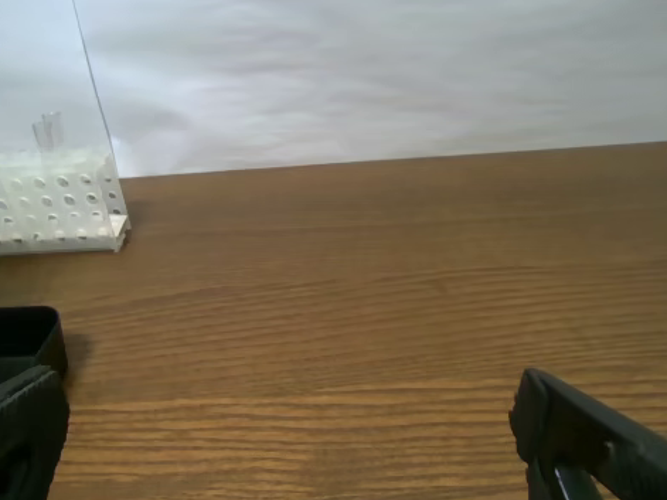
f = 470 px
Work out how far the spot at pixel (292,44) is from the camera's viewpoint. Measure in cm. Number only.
55.1

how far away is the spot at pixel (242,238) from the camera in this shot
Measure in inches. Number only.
18.8

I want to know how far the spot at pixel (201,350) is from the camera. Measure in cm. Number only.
34.3

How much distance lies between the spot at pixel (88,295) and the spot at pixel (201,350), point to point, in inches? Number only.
5.4

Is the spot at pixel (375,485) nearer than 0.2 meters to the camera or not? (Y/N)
N

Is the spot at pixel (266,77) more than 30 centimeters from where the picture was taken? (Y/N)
Y

